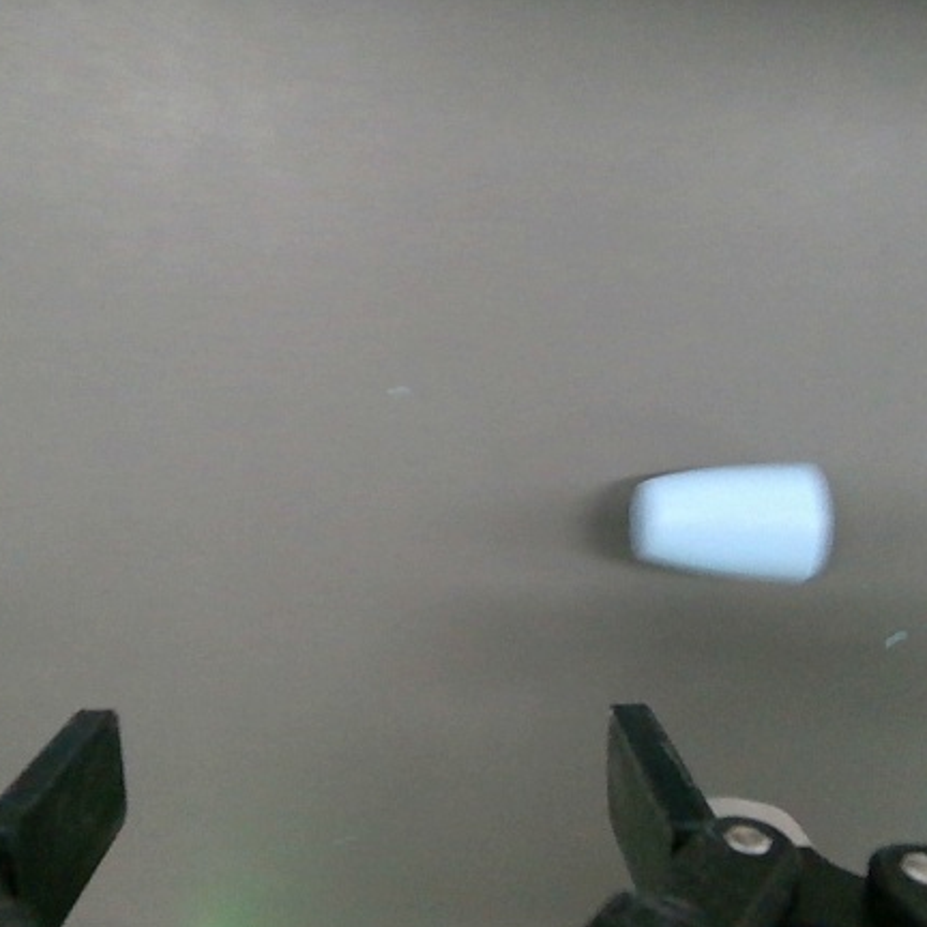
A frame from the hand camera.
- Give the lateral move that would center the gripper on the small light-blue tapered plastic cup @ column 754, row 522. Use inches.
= right: 8.6
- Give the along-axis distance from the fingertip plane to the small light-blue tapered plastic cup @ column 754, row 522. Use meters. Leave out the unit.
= 0.358
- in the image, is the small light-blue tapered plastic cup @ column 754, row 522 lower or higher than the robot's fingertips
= higher
